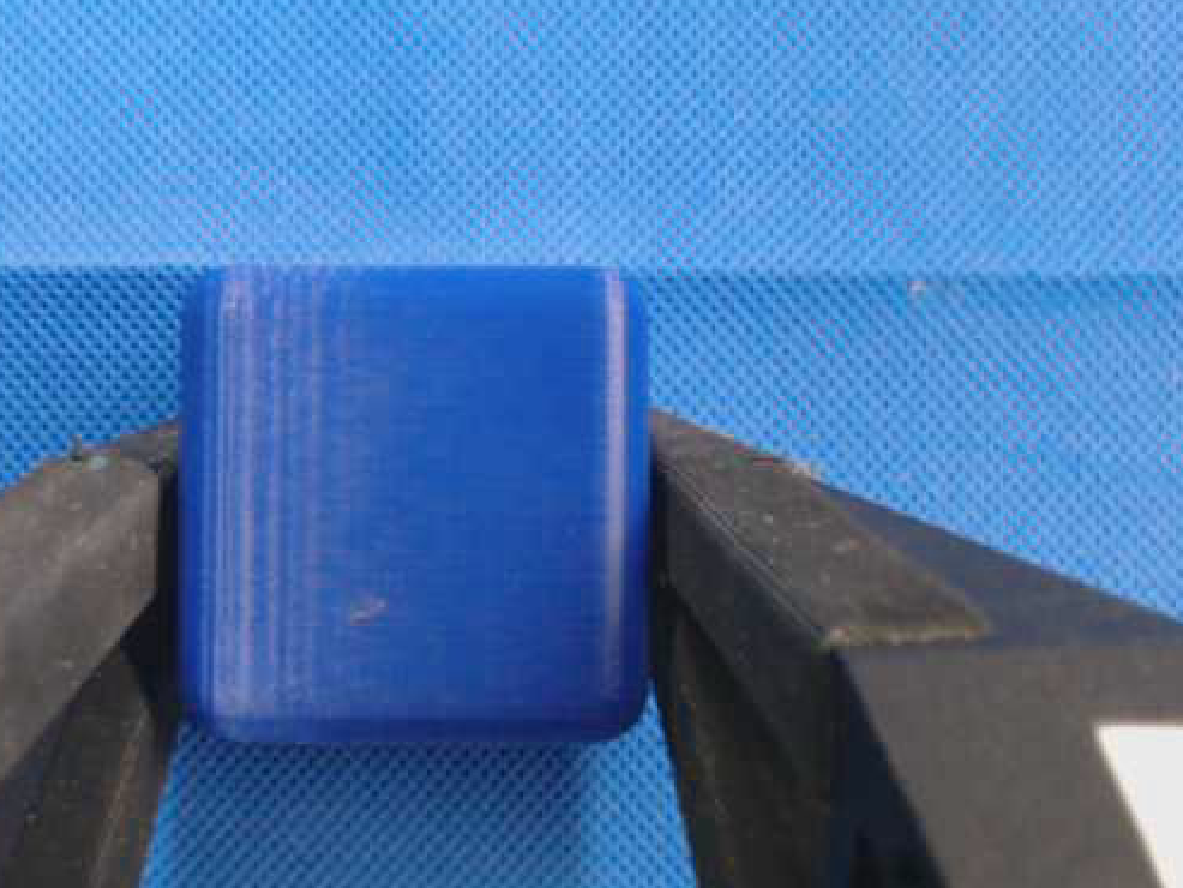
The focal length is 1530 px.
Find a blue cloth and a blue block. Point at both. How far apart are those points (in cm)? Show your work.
Blue cloth: at (850, 82), depth ≈ 16.9 cm
Blue block: at (413, 442), depth ≈ 13.1 cm
Difference across the image ≈ 6.2 cm
Depth difference = 16.9 - 13.1 = 3.8 cm
Total distance = √(difference across the image² + depth difference²) = √(6.2² + 3.8²) = 7.3 cm
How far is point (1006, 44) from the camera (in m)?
0.168
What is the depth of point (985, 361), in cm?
16.8
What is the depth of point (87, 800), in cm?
12.9
